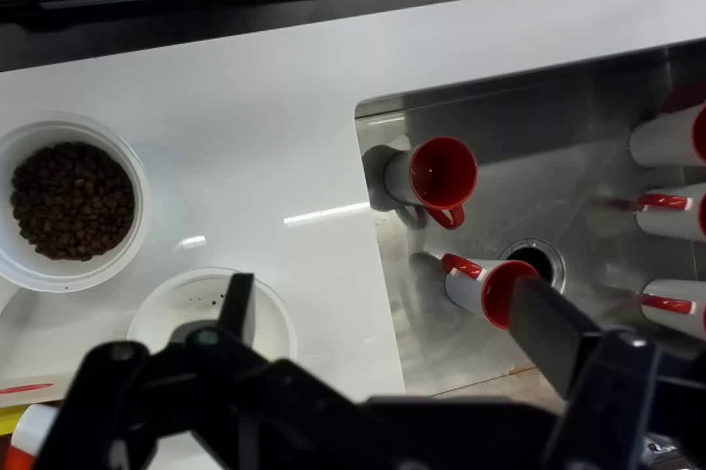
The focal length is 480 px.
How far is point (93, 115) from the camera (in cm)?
45.9
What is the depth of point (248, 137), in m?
0.481
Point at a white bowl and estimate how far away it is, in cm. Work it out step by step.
Pixel: (44, 275)
Endpoints: (4, 134), (110, 277)
Size in pixels = √((110 − 4)² + (277 − 134)²) = 178 px
True size ≈ 15.2 cm
Distance from the camera = focal length × true size / size in pixels = 480 × 15.2 / 178 = 41.0 cm
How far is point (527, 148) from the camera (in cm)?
66.1
